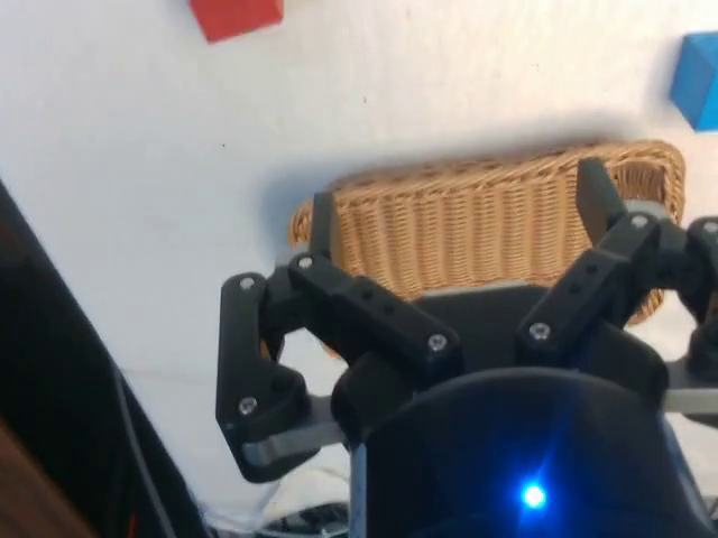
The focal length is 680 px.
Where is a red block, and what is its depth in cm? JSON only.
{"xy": [222, 19], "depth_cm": 40.2}
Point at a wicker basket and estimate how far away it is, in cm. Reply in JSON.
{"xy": [467, 223], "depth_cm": 57.6}
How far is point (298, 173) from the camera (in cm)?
54.6
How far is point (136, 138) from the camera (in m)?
0.515
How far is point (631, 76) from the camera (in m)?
0.501
